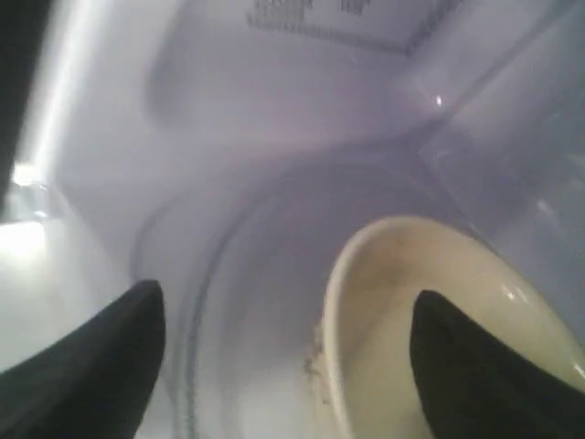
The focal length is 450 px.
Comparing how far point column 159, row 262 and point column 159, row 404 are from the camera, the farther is point column 159, row 262.
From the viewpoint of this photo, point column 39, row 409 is 2.5 inches away.
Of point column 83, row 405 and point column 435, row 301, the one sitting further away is point column 435, row 301.
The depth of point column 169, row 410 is 8.0 inches.
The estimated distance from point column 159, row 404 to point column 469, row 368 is 6.2 inches.
